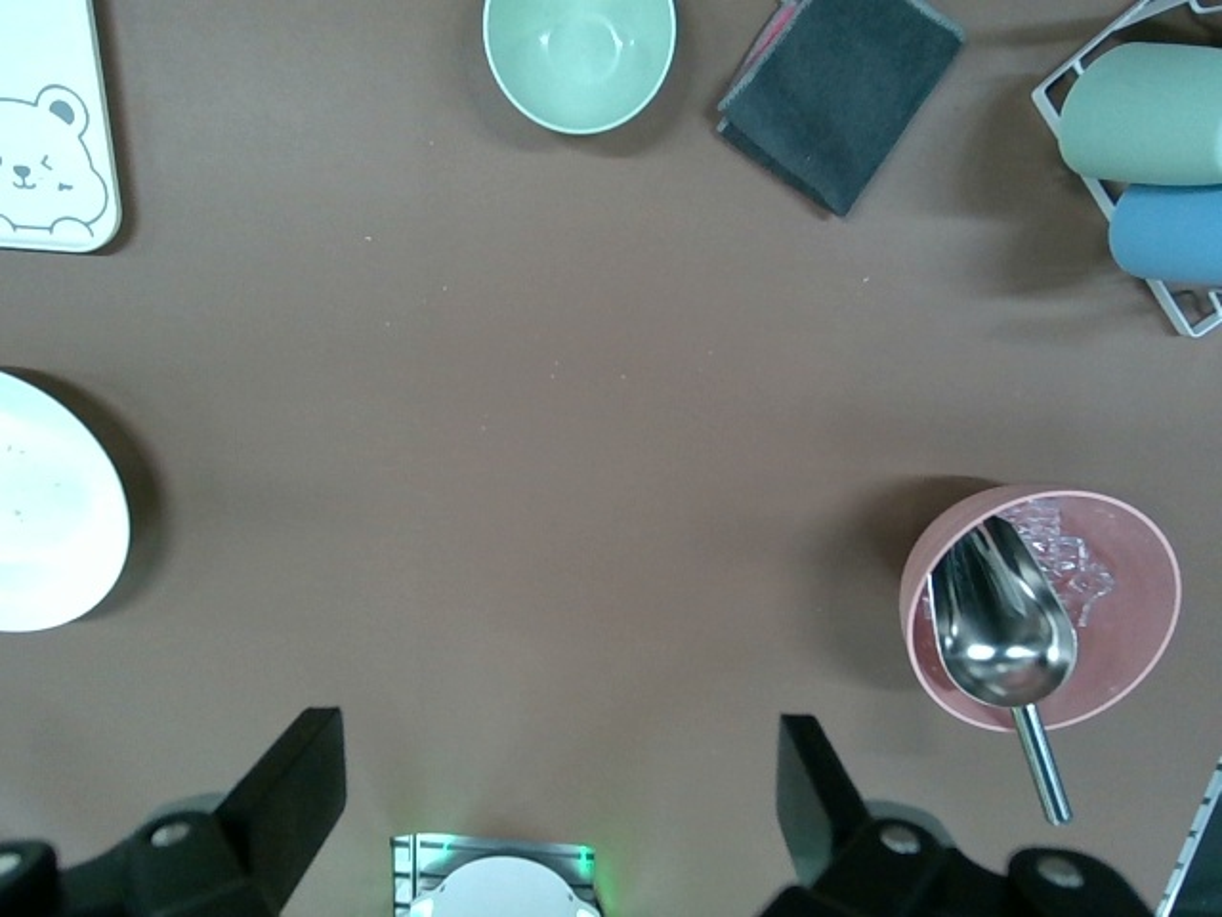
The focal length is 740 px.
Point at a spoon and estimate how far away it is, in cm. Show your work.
Position in the image: (1007, 640)
Opposite edges: (977, 700), (1076, 641)
Size in pixels = √((1076 - 977)² + (700 - 641)²) = 115 px
Physical size ≈ 8.4 cm
Distance from the camera = focal length · physical size / size in pixels = 740 · 8.4 / 115 = 54.1 cm
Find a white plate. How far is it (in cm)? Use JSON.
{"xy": [65, 526], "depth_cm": 59.9}
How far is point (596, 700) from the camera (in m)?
0.668
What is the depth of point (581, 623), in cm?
64.5
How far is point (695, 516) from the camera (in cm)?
61.5
